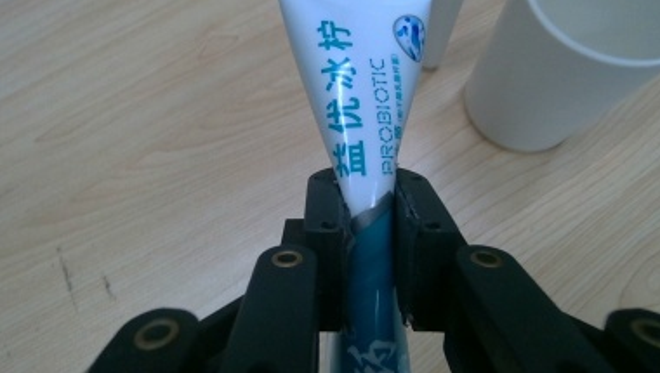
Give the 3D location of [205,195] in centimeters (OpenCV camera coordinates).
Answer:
(-7.9, 0.5, 23.8)

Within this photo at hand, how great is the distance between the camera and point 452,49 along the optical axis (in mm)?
259

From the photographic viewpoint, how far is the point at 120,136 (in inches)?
9.98

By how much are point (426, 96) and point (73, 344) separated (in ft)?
0.859

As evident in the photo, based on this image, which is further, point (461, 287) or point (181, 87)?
point (181, 87)

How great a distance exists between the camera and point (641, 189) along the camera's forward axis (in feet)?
0.735

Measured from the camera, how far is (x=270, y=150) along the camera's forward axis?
24.5 cm

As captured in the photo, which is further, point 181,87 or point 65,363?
point 181,87

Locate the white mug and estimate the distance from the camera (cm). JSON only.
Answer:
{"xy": [565, 56], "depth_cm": 14.9}

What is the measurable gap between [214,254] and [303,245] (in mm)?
162

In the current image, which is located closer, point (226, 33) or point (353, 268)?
point (353, 268)

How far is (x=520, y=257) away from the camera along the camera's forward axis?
0.215 m

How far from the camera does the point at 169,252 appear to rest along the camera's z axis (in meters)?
0.229

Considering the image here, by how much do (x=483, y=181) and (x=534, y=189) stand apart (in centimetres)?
3.0

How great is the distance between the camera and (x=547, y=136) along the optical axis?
0.206m

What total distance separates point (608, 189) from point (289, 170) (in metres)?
0.193

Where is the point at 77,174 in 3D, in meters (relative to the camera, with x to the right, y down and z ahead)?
(-0.168, -0.008, 0.247)

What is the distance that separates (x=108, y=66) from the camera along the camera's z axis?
0.271 meters
